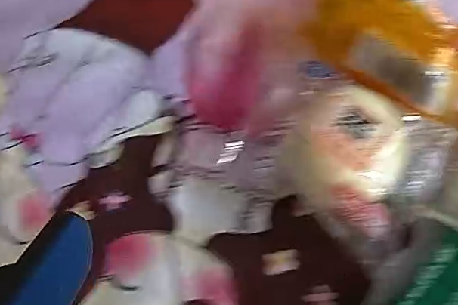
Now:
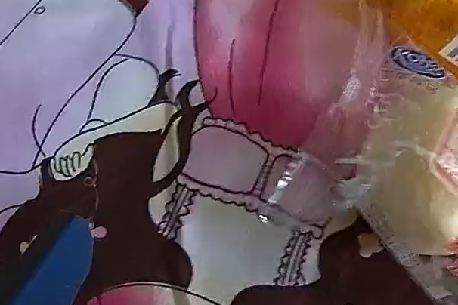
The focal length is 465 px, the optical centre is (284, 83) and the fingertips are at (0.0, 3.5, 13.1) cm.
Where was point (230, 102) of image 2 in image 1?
[210, 112]
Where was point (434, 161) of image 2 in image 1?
[316, 135]
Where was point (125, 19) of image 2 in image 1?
[141, 64]
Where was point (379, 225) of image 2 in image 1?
[297, 191]
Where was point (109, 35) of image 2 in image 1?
[131, 74]
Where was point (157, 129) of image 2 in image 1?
[161, 132]
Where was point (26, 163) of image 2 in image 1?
[77, 157]
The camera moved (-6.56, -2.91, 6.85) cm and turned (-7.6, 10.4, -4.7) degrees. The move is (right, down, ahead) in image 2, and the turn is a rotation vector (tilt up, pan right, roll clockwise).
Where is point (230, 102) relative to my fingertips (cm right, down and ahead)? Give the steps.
In image 1: (210, 112)
Lens distortion: small
Without the rotation = (210, 112) rotated by (7.6, -10.4, 4.7) degrees = (120, 40)
Shift in x = 120 - 230 = -110 px
Pixels from centre = 120 - 284 = -164 px
Depth = (focal length * move right - pixels from centre * move ahead) / shift = (465 * (-6.56) - (-164) * 6.85) / (-110) = (-3050.4 - (-1123.4)) / (-110) = -1927 / (-110) = 17.5 cm
Right of the camera = (x - centre x) * depth / focal length = (230 - 284) * 17.5 / 465 = -2.0 cm
Down from the camera = (y - centre y) * depth / focal length = (102 - 83) * 17.5 / 465 = 0.7 cm
From the fingertips = (right, down, depth) - fingertips = (-2.0, 0.7, 17.5) - (0.0, 3.5, 13.1) = (-2.0, -2.8, 4.4) cm
Would closing now pinch that exact spot? no
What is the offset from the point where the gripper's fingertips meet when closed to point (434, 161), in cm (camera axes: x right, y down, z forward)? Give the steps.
In image 1: (316, 135)
Lens distortion: small
Without the rotation = (316, 135) rotated by (7.6, -10.4, 4.7) degrees = (230, 72)
Shift in x = 230 - 434 = -204 px
Pixels from centre = 230 - 284 = -54 px
Depth = (focal length * move right - pixels from centre * move ahead) / shift = (465 * (-6.56) - (-54) * 6.85) / (-204) = (-3050.4 - (-369.9)) / (-204) = -2680.5 / (-204) = 13.1 cm
Right of the camera: about 4.4 cm
Down from the camera: about 2.3 cm
From the fingertips = (right, down, depth) - fingertips = (4.4, 2.3, 13.1) - (0.0, 3.5, 13.1) = (4.4, -1.2, 0.0) cm
Would closing now pinch that exact spot? maybe
